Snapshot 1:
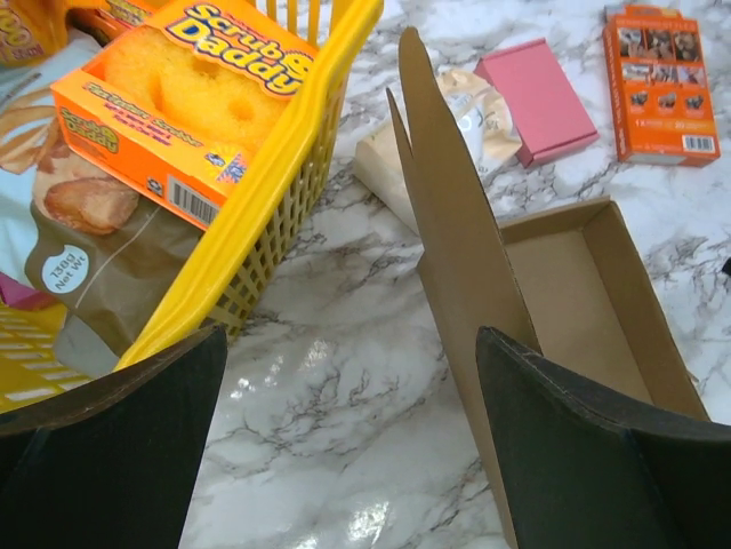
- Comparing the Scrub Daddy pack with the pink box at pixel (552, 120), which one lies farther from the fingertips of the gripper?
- the pink box
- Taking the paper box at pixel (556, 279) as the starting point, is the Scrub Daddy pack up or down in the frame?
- up
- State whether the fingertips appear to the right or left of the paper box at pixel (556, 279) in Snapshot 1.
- left
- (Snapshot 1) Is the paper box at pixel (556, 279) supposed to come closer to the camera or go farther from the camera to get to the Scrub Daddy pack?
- closer
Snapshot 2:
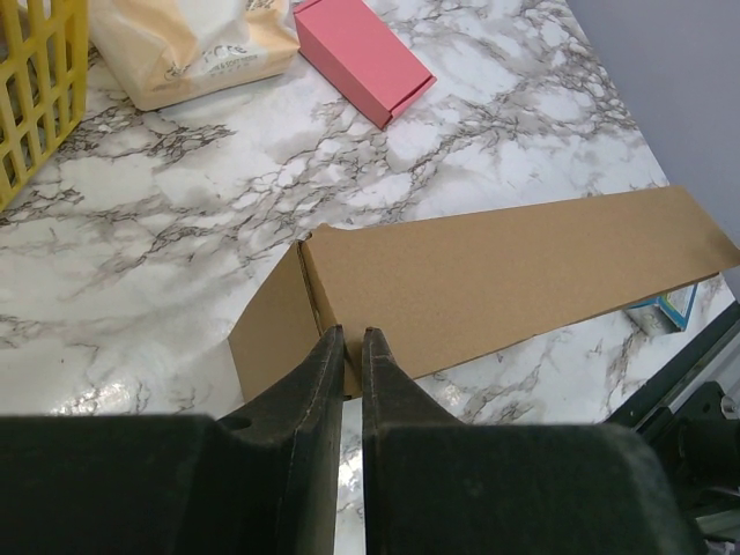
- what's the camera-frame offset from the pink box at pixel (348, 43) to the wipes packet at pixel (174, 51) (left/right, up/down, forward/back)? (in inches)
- 4.4 inches to the left; 2.4 inches down; 4.2 inches back
